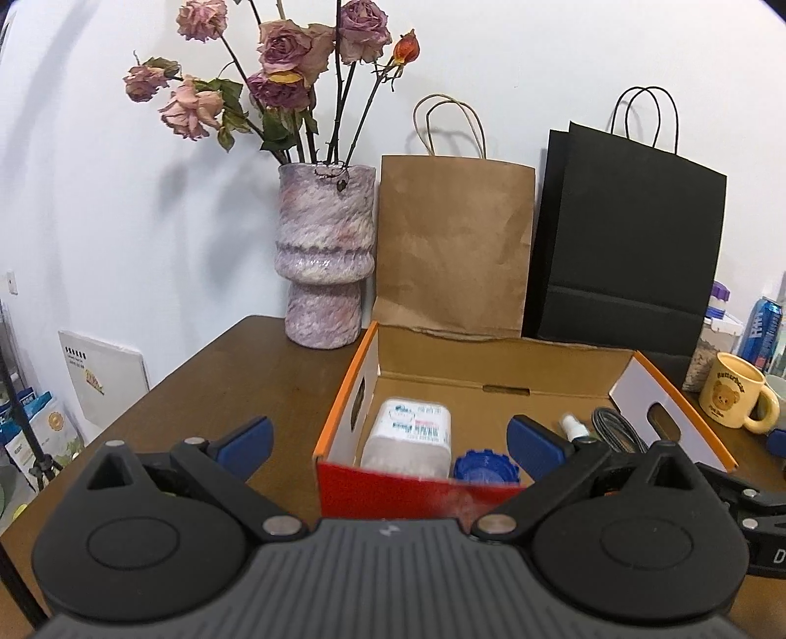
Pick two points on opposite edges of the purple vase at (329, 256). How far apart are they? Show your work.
Real span ≈ 12.7 cm
Edge pixels: (276, 254), (373, 258)
Span in pixels = √((373 - 276)² + (258 - 254)²) = 97 px
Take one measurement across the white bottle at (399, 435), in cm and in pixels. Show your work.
Real span ≈ 6.1 cm
Edge pixels: (371, 432), (450, 443)
Span in pixels = √((450 - 371)² + (443 - 432)²) = 80 px
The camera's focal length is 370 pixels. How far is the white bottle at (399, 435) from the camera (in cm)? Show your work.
Distance = focal length · real span / span in pixels = 370 · 6.1 / 80 = 28.2 cm
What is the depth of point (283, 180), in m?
0.42
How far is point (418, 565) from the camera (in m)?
0.05
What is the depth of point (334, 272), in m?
0.44
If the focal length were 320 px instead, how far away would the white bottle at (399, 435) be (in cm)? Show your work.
Distance = focal length · real span / span in pixels = 320 · 6.1 / 80 = 24.4 cm
